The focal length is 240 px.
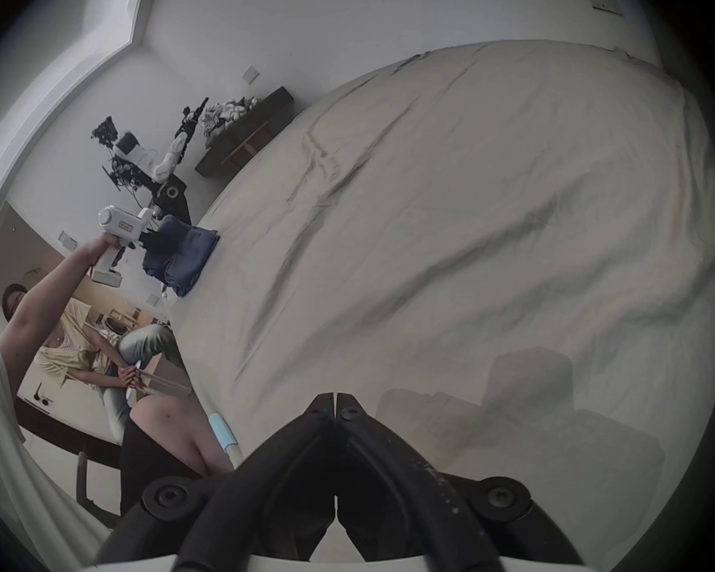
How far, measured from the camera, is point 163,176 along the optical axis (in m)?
0.959

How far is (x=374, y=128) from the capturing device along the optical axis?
1.328ft

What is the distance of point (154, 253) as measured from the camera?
474mm

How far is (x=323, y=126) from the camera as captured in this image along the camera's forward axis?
24.96 inches

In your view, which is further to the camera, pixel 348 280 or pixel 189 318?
pixel 189 318

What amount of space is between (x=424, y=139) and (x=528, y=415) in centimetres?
33.8

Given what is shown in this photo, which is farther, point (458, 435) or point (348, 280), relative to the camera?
point (348, 280)

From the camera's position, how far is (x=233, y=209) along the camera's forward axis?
62.6cm

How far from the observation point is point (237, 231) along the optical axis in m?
0.476

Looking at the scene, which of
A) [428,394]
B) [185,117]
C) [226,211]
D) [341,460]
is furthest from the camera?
[185,117]

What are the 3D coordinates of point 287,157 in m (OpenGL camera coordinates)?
(-0.202, 0.386, -0.624)

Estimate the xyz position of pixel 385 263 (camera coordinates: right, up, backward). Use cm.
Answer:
(2.4, 2.0, -20.7)

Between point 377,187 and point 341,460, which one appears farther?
point 377,187

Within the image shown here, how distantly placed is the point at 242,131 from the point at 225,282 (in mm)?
1320

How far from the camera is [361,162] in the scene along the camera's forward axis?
34.0 cm

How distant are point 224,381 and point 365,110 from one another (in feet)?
2.204

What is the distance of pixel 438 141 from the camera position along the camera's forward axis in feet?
0.893

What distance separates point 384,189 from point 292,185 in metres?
0.251

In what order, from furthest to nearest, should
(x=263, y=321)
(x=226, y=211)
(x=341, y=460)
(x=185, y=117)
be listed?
(x=185, y=117) → (x=226, y=211) → (x=263, y=321) → (x=341, y=460)

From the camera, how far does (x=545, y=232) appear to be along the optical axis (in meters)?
0.142

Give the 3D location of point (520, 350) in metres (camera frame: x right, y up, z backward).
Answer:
(0.097, -0.037, -0.117)

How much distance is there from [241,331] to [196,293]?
0.269 meters

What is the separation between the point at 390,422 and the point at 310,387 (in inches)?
2.89
